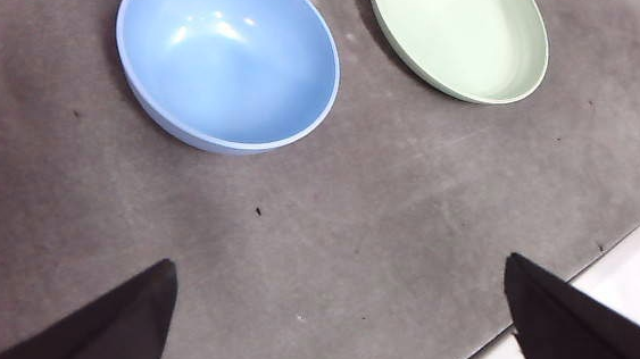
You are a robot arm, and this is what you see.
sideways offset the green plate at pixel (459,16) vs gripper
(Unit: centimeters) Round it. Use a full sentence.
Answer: Compared with the fingertips, the green plate sits off to the side by 11 centimetres to the right.
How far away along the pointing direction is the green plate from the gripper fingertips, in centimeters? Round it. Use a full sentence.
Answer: In the pointing direction, the distance still to close between the jaws and the green plate is 41 centimetres.
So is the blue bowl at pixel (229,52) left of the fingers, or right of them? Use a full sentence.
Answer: The side of the gripper that the blue bowl is on is the left.
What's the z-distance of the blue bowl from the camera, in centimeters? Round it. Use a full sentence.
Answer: Measured from the camera, the blue bowl is 36 centimetres away.
